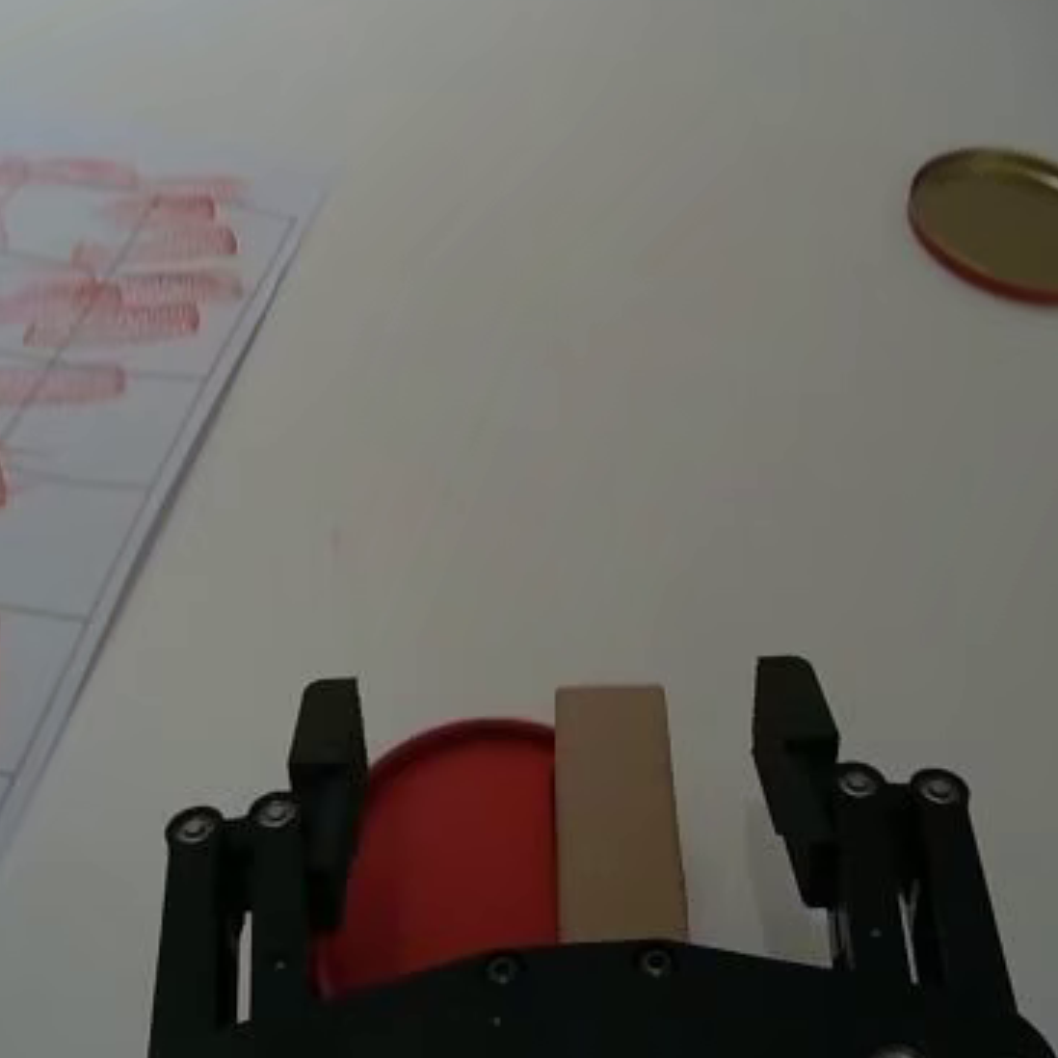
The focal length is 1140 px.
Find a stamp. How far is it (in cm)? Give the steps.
Location: (617, 807)
Opposite edges: (555, 814), (676, 810)
Apparent size = sqrt((676 - 555)^2 + (814 - 810)^2) = 121 px
Real size: about 2.0 cm
Depth = focal length * real size / apparent size = 1140 * 2.0 / 121 = 18.8 cm
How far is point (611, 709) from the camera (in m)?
0.20
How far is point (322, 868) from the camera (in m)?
0.14
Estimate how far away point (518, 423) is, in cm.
27.7
